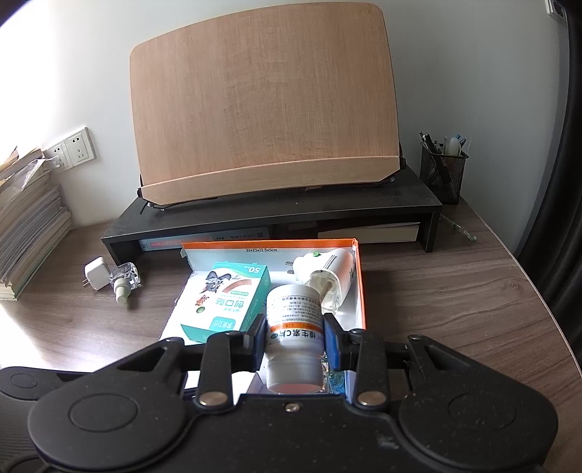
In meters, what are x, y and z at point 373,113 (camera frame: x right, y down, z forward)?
(0.108, -0.190, 0.318)

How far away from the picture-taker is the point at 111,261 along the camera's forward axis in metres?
0.42

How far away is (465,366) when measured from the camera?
0.07 metres

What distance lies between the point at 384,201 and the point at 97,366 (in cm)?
41.9

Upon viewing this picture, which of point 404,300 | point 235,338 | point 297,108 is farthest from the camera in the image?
point 297,108

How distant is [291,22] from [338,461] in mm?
422

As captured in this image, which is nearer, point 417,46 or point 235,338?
point 235,338

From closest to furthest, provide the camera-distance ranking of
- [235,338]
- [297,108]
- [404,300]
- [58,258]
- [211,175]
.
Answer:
[235,338], [404,300], [297,108], [211,175], [58,258]

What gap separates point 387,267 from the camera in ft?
1.10

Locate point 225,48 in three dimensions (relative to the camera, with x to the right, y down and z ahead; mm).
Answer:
(-93, -285, 287)

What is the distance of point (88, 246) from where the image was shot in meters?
0.49

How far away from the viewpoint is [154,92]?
31.3 centimetres

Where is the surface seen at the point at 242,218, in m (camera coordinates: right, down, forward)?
(-0.062, -0.045, 0.329)

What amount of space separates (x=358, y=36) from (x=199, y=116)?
9.80 inches

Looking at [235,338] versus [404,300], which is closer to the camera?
[235,338]

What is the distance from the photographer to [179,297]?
0.34 metres

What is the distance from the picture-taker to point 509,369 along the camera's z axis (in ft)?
0.63

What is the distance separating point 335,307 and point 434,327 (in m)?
0.11

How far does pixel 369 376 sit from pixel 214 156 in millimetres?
359

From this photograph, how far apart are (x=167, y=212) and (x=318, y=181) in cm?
22.3

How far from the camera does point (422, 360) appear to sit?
0.07m

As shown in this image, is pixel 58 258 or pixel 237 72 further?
pixel 58 258

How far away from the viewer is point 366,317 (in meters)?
0.28
